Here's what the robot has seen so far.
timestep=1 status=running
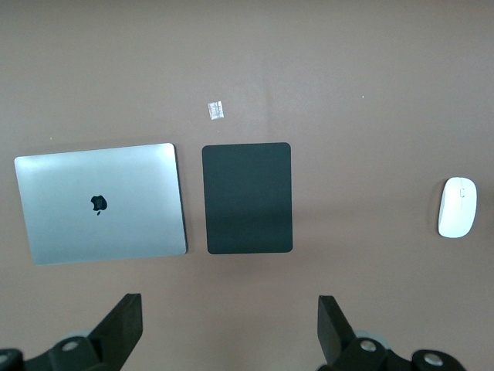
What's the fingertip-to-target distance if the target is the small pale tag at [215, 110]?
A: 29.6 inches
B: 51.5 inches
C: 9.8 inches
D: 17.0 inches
D: 17.0 inches
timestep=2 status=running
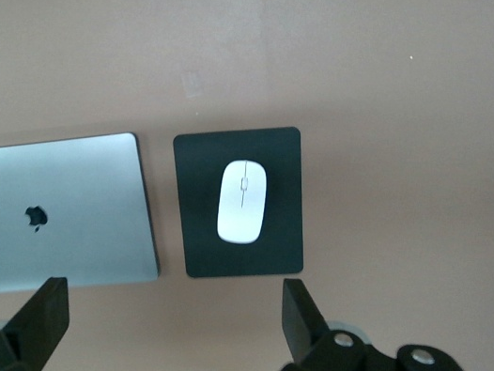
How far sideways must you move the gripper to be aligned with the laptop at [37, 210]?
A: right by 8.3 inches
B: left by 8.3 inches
B: left by 8.3 inches
